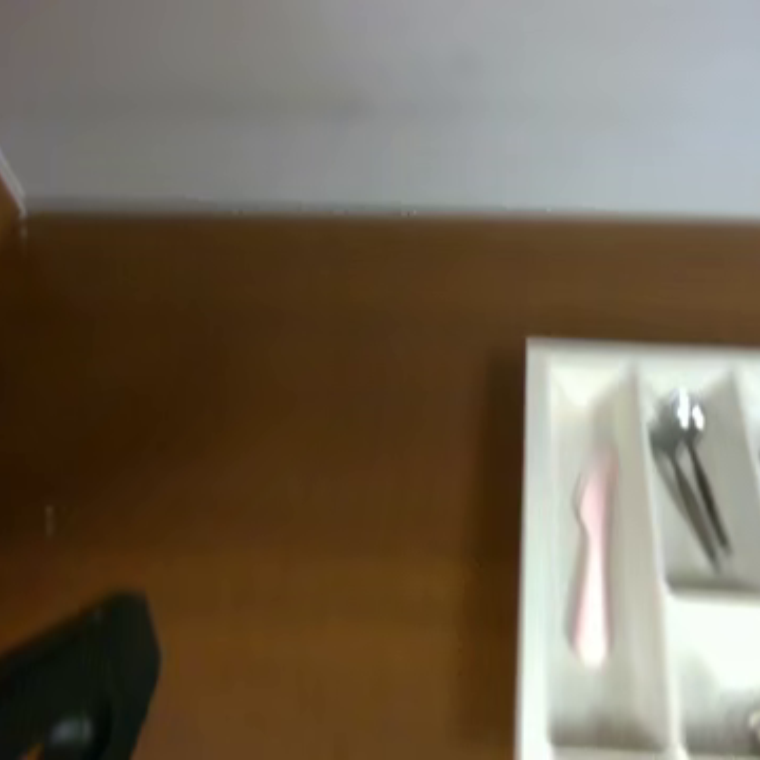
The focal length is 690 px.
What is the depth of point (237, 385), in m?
0.623
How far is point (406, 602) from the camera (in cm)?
49.7
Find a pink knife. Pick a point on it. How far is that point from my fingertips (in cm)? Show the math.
Where the fingertips would meet: at (478, 624), depth ≈ 9.5 cm
Pink knife: at (598, 482), depth ≈ 55.6 cm
Forward = object depth − fingertip depth = 55.6 − 9.5 = 46.1 cm
Right of the fingertips ≈ 9.2 cm
Down from the fingertips ≈ 4.8 cm
Total distance = √(forward² + right² + down²) = √(46.1² + 9.2² + 4.8²) = 47.3 cm
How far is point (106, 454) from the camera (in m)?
0.574
